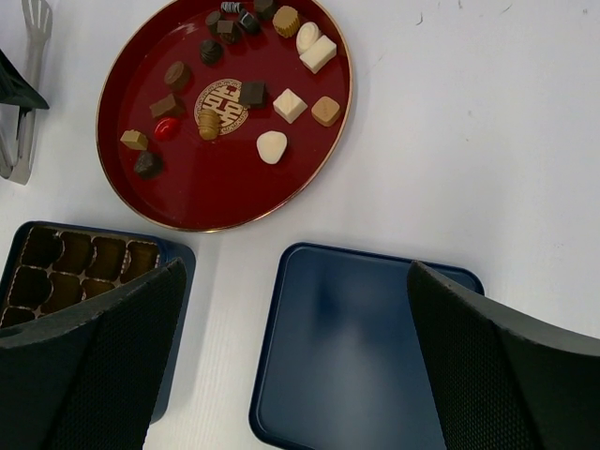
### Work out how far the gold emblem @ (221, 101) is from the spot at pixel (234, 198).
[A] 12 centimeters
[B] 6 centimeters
A

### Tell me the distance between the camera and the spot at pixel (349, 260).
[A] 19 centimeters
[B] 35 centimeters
B

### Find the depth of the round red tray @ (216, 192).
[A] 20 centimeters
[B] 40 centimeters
B

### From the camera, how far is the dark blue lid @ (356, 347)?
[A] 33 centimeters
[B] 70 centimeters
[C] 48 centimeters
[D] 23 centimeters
A

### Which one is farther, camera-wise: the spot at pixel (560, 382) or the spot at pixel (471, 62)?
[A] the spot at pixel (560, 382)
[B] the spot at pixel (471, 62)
B

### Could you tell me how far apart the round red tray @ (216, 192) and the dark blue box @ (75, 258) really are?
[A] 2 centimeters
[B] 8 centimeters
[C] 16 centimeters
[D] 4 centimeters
C

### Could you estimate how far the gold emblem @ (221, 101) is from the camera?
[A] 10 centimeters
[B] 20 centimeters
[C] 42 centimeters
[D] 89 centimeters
C

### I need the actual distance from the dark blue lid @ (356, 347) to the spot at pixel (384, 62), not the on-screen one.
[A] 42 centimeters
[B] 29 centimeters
B

